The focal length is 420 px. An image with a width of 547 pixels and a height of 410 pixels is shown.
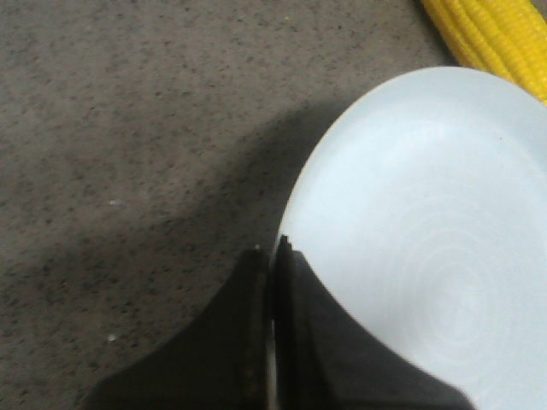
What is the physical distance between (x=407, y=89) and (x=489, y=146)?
0.054m

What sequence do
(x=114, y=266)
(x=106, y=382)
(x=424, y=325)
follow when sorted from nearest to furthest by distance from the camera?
1. (x=106, y=382)
2. (x=424, y=325)
3. (x=114, y=266)

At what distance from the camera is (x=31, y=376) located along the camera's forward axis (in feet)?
0.576

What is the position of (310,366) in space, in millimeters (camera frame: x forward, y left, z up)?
(70, -6, -30)

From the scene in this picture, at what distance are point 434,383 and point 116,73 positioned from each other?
0.210 meters

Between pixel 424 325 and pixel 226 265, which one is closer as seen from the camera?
pixel 424 325

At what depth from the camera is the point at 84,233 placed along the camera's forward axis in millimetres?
196

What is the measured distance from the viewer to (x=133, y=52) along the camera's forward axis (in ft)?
0.744

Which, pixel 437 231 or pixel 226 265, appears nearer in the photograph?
pixel 437 231

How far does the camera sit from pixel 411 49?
281 mm

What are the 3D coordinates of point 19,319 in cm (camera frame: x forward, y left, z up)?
(18.0, 10.9, -5.7)

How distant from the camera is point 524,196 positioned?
19.9cm

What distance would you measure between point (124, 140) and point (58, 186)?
3.7cm

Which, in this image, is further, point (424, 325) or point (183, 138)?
point (183, 138)

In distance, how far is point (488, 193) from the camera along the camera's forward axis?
0.635 feet

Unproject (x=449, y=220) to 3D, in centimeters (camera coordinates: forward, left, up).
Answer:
(18.4, -7.6, -1.5)

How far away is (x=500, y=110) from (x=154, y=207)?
16.8 centimetres

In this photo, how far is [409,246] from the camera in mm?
175

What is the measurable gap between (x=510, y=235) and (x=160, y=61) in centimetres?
19.7

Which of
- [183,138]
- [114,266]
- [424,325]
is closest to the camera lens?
[424,325]

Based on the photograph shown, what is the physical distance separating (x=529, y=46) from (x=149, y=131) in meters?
0.222

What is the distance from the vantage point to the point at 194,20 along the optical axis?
24.2 cm

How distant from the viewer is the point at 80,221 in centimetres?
19.7
